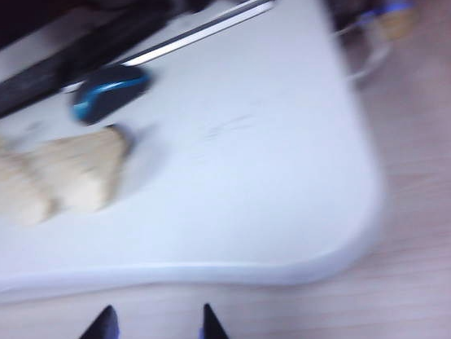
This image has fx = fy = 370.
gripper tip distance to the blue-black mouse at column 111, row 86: 0.320 m
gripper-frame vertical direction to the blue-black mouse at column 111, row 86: down
